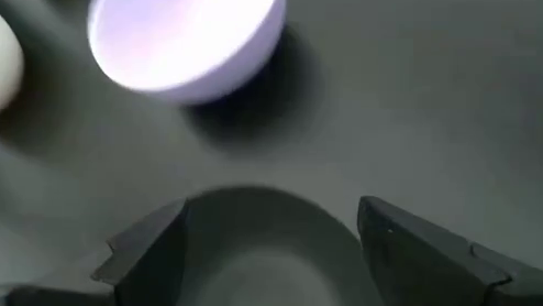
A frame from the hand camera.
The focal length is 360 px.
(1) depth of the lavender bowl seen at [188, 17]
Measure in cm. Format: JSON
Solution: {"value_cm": 30.9}
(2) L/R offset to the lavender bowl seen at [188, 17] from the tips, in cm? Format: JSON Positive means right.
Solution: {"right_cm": -5.5}
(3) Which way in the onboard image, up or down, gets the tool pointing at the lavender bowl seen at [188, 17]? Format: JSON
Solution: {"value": "up"}
